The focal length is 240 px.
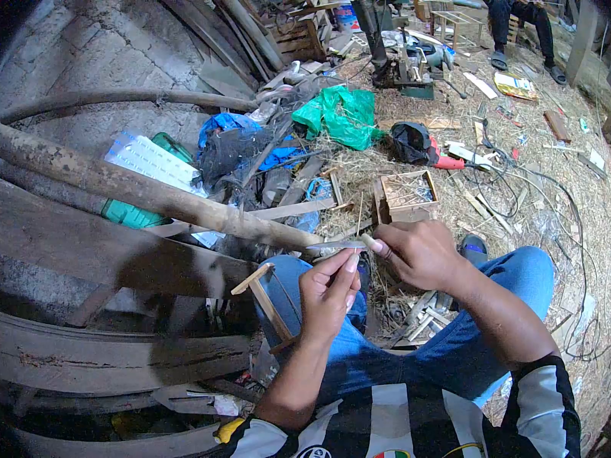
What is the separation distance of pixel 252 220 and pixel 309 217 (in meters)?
0.315

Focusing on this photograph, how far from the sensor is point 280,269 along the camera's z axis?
1.449 feet

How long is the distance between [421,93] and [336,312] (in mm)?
1060

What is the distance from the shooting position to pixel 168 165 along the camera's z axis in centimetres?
87.6

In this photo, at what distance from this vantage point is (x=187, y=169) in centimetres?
91.7

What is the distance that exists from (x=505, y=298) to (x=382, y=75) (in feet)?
3.533

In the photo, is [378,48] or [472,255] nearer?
[472,255]

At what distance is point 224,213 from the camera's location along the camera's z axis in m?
0.631

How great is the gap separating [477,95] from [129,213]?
176.7 centimetres

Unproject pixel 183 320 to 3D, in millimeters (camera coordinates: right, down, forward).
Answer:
(-472, 345, 769)

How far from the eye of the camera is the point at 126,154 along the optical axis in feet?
2.442

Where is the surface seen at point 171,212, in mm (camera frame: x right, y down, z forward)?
(-341, -44, 526)

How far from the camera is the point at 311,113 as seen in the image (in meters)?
0.884

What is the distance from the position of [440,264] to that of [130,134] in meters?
1.138

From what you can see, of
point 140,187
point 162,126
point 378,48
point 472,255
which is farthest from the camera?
point 162,126

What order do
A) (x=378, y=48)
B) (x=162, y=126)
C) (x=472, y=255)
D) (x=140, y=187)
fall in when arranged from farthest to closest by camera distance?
1. (x=162, y=126)
2. (x=378, y=48)
3. (x=472, y=255)
4. (x=140, y=187)

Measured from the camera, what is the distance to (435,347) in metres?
0.398

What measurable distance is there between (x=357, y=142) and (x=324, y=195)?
0.845 ft

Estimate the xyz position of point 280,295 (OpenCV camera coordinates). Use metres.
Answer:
(-0.045, 0.119, 0.408)

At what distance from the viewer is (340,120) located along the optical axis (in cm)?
87.5

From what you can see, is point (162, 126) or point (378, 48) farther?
point (162, 126)

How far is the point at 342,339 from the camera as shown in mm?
437

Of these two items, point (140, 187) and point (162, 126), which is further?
point (162, 126)
